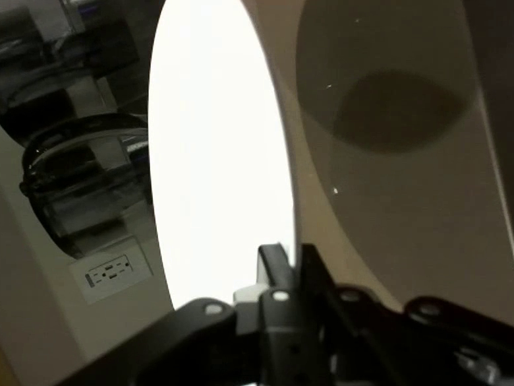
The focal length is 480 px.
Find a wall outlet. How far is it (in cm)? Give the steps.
Position in the image: (109, 270)
Edges: (78, 284), (144, 256)
Span in the image = √((144 − 78)² + (284 − 256)²) = 72 px
Physical span ≈ 12.0 cm
Depth = focal length × physical span / span in the image = 480 × 12.0 / 72 = 80.0 cm
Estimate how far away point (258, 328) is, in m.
0.122
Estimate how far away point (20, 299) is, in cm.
80.5
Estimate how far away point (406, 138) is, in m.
0.238
